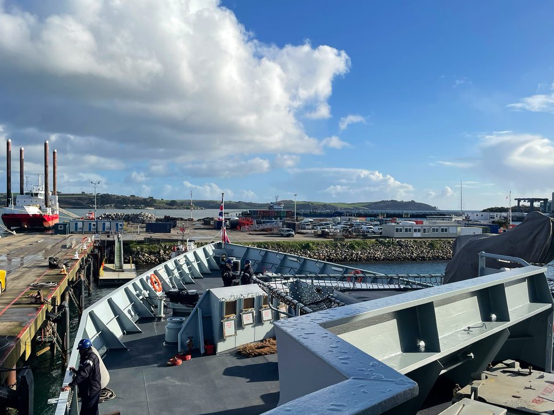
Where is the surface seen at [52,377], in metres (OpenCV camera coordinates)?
(-8.26, 6.28, 14.66)

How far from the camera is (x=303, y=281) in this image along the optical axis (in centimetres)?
1127

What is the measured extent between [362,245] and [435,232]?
16701mm

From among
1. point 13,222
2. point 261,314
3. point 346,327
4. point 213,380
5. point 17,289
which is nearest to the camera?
point 346,327

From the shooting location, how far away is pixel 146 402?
6407 mm

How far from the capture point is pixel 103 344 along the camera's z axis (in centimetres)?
890

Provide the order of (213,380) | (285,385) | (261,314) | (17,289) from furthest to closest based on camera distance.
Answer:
(17,289), (261,314), (213,380), (285,385)

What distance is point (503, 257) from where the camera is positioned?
6.43 metres

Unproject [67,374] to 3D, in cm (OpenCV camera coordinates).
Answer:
(-340, 272, 645)

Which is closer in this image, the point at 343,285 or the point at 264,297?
the point at 264,297

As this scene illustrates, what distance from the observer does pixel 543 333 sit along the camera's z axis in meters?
5.29

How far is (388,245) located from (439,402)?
50.9 metres

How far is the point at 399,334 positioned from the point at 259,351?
538 cm

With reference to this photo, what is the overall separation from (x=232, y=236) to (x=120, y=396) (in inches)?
1937

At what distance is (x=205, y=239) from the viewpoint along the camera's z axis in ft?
159

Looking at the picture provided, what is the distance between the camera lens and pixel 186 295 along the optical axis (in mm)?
11583

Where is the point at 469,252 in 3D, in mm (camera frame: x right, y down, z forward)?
(4034, 960, 8593)

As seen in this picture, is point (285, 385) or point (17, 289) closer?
point (285, 385)

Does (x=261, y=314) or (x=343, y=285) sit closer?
(x=261, y=314)

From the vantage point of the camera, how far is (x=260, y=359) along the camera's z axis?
8080 millimetres

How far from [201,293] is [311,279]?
475cm

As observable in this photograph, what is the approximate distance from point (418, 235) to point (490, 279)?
6038 cm

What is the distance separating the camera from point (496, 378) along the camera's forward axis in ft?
14.4
